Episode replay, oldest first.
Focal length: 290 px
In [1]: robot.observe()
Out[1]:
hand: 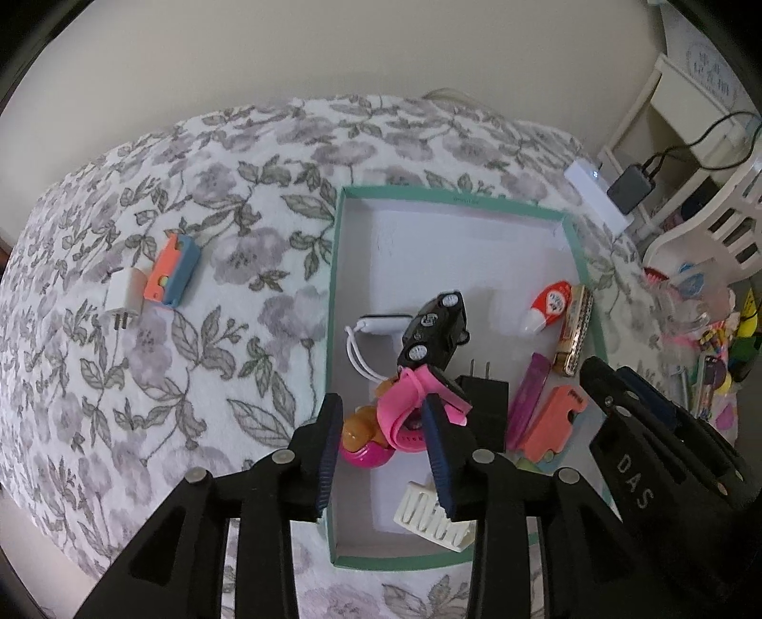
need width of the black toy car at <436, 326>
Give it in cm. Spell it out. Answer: three centimetres
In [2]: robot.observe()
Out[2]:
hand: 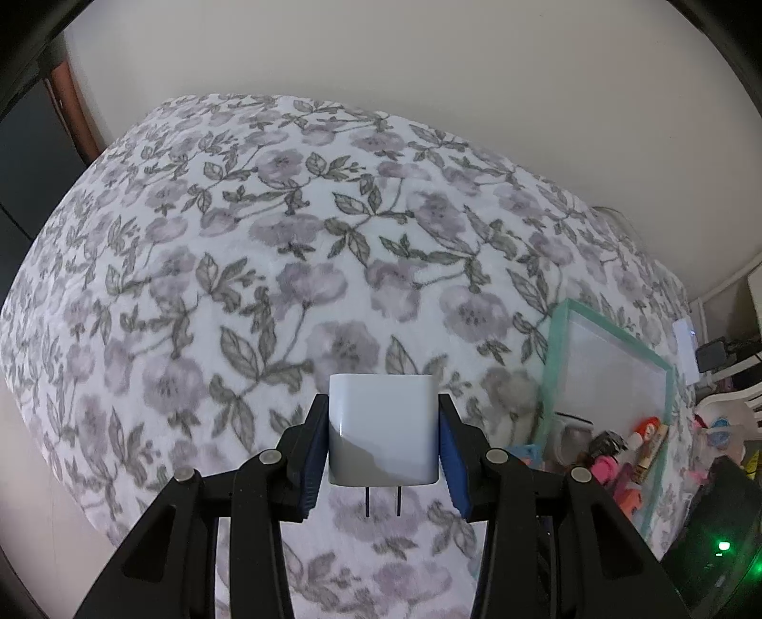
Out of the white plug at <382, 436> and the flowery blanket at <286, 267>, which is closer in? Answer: the white plug
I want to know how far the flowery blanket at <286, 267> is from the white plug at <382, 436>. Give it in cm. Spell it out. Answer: twenty-two centimetres
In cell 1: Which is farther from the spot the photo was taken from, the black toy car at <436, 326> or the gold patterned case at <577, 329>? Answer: the gold patterned case
